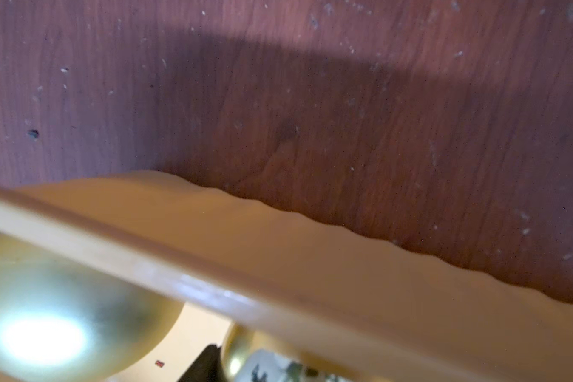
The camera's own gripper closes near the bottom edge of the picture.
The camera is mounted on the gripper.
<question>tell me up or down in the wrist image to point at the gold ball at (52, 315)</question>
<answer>up</answer>
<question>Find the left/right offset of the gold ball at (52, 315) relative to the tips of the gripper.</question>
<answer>left: 65 mm</answer>
